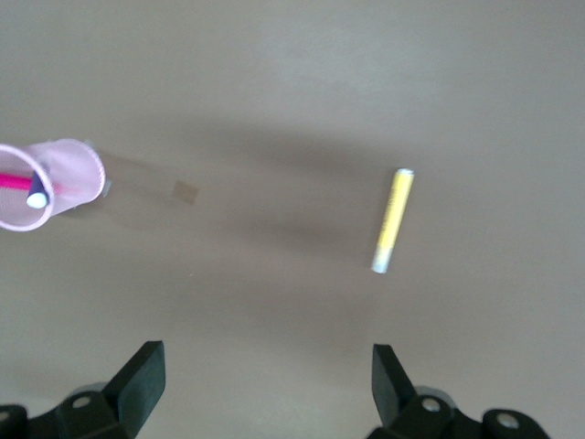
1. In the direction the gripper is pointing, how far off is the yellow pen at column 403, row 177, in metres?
0.256 metres.
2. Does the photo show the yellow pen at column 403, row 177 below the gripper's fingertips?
No.
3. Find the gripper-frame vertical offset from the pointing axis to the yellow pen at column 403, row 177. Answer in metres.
0.080 metres up.
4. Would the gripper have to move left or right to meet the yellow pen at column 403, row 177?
Right.
